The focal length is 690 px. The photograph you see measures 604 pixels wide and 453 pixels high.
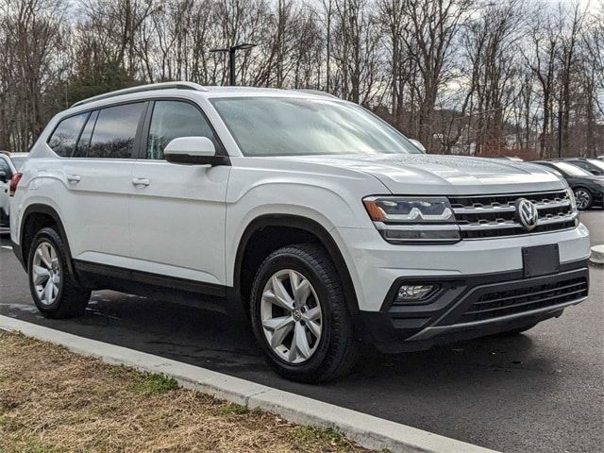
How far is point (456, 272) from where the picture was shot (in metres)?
3.62

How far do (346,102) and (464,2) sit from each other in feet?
127

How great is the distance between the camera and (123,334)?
5.63 meters

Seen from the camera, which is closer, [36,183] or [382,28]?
[36,183]

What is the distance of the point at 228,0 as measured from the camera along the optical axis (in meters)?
41.6

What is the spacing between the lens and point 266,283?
4215 mm

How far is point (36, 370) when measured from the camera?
4.32 meters

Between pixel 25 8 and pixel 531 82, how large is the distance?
34.1 metres

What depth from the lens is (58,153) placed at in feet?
20.5

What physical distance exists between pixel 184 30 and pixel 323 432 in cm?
4072

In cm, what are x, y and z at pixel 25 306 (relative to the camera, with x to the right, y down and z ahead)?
(-271, 78, 675)

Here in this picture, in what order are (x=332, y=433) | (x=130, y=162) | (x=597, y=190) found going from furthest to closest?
(x=597, y=190) > (x=130, y=162) > (x=332, y=433)

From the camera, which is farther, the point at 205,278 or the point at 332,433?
the point at 205,278

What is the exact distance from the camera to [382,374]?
4.38m

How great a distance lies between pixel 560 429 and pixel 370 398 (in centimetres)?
102

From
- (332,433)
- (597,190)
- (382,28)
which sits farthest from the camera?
(382,28)

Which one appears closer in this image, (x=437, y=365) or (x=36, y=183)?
(x=437, y=365)

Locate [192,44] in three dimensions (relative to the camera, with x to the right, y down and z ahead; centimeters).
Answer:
(-657, -1086, 4119)

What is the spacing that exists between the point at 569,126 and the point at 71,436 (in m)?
49.3

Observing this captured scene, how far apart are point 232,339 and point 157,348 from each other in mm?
589

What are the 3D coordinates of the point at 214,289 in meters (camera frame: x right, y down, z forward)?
(-0.58, 0.42, 4.59)

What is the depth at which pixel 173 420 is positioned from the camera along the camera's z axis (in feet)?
11.3

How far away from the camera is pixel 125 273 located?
17.4 ft
